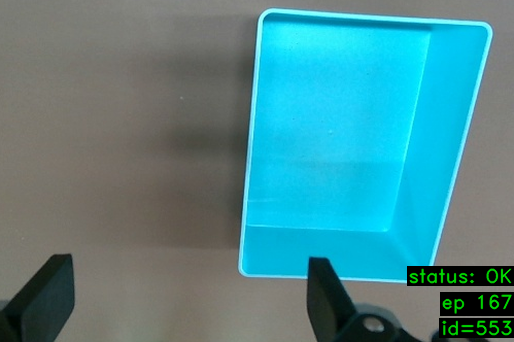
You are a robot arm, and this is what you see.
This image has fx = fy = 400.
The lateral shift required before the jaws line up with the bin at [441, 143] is 27.7 centimeters to the right.
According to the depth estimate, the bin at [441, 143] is 47.3 centimeters from the camera.
